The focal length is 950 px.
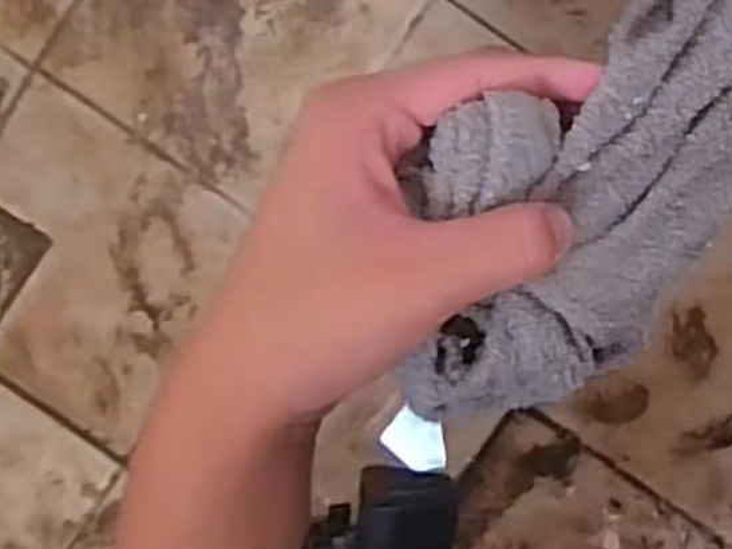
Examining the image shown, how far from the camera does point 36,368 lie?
1.848 feet

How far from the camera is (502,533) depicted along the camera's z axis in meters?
0.518

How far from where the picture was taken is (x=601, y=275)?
28.0 cm

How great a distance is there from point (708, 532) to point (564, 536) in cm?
7.5

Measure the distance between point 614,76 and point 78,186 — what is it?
1.130 ft

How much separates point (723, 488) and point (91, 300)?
340mm

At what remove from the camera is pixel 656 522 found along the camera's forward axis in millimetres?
491

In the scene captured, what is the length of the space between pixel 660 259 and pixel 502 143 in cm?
7.0

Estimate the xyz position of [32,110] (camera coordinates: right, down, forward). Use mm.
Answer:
(-161, -87, 540)

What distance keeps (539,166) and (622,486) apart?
0.925 feet

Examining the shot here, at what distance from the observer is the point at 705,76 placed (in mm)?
282

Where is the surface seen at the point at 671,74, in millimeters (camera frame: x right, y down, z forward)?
(95, -62, 281)

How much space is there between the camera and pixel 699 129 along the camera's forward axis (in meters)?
0.290

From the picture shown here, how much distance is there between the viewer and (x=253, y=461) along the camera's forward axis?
0.279 meters

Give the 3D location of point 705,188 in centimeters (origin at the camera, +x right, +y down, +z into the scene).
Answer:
(10.9, -2.7, 29.0)

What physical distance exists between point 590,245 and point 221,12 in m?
0.287

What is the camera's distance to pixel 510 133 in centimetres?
25.8

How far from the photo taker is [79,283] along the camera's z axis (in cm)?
55.0
